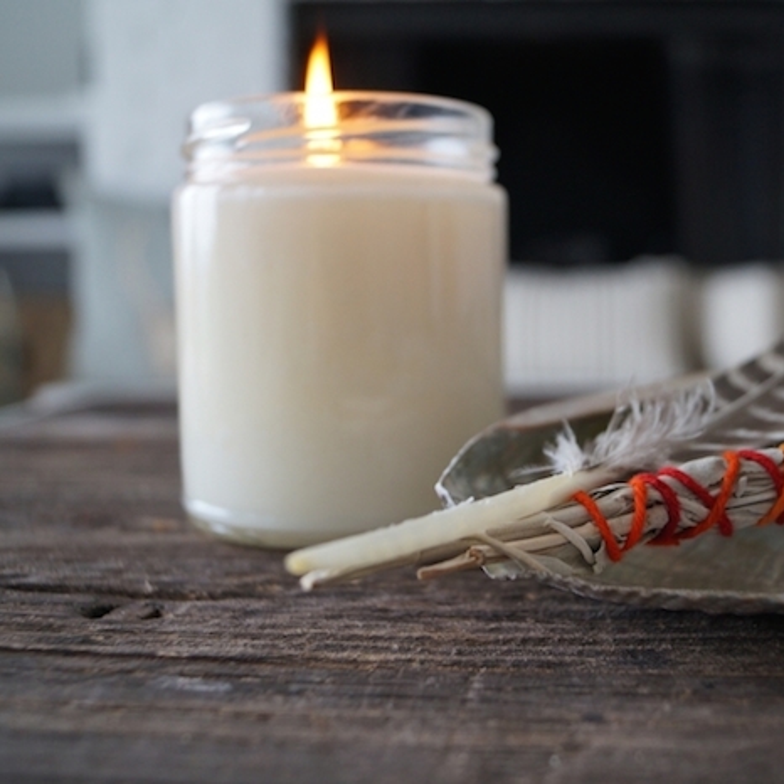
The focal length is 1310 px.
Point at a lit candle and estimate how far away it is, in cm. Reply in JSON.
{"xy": [335, 308], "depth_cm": 27.1}
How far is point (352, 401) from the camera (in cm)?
27.4
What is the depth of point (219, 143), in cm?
28.6
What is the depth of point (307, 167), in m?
0.275
